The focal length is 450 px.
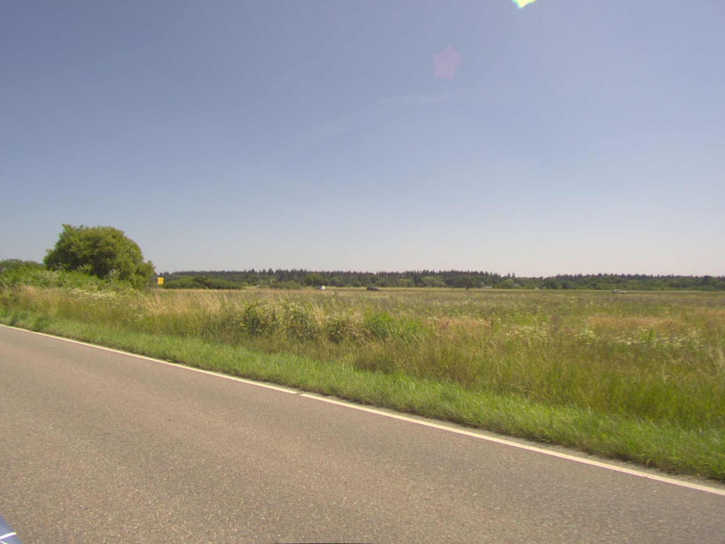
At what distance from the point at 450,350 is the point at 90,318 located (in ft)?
42.7

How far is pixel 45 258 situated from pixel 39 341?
85.4ft

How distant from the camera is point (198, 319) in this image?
12.8 metres

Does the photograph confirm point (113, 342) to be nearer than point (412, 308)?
Yes

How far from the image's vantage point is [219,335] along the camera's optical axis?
1122cm

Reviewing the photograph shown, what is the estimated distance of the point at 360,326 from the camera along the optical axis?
34.0 ft

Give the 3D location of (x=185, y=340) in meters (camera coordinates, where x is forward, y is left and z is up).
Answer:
(11.41, 4.60, -1.73)

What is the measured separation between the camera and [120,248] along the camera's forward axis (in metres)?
32.2

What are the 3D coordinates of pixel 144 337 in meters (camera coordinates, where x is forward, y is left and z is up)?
(11.73, 5.84, -1.72)

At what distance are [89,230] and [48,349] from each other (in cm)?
2694

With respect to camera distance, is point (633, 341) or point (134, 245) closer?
point (633, 341)

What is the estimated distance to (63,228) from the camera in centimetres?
3152

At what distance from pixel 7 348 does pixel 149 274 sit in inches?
1038

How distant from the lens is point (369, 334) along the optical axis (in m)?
10.3

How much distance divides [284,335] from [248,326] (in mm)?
1475

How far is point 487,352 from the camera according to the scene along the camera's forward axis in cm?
1060

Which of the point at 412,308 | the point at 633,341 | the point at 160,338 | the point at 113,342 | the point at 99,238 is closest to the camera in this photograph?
the point at 113,342

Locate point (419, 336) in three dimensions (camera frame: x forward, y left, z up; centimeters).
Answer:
(1024, -126, -139)

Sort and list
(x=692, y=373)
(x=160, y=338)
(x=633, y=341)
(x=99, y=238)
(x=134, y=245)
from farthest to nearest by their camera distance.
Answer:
(x=134, y=245) → (x=99, y=238) → (x=633, y=341) → (x=160, y=338) → (x=692, y=373)

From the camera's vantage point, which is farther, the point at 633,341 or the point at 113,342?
the point at 633,341

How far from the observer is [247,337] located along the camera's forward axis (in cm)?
1101

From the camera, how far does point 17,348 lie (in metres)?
10.2

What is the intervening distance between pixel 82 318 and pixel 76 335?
4.74 meters
